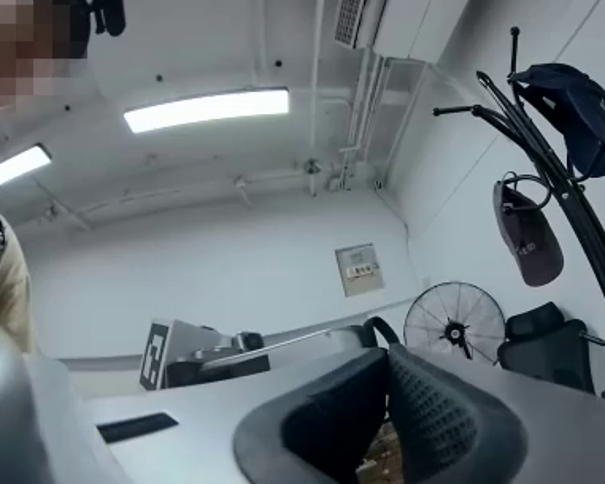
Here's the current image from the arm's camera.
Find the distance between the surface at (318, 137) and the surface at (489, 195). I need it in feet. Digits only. 6
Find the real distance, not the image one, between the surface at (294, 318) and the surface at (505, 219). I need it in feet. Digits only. 8
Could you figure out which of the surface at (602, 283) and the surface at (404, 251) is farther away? surface at (404, 251)
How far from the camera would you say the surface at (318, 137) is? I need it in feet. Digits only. 8
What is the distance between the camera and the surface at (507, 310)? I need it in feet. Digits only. 4
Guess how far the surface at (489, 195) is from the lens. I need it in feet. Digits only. 4
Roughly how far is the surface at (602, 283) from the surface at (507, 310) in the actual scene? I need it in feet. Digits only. 5
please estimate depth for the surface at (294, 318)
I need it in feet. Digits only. 8
